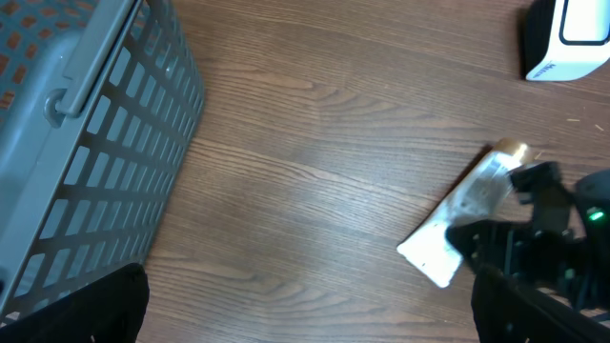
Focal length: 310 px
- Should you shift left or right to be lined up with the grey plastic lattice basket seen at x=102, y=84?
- left
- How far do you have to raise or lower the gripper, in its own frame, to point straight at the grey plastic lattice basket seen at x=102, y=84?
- up by 1.5 in
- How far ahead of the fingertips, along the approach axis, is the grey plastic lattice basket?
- 4.9 in
